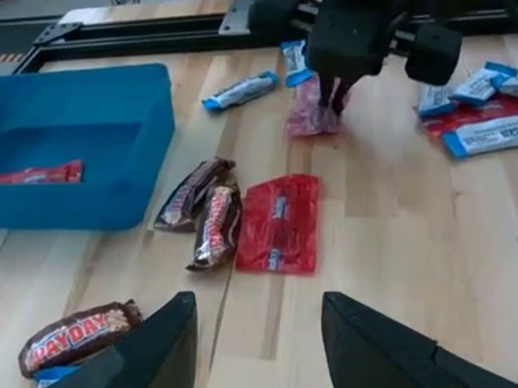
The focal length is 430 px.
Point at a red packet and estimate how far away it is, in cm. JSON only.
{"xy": [278, 242], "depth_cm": 34.9}
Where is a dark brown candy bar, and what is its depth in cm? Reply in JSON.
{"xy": [81, 334], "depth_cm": 30.3}
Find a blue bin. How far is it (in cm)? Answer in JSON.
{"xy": [25, 120], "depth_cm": 53.3}
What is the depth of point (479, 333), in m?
0.284
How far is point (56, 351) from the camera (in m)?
0.297
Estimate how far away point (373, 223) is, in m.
0.356
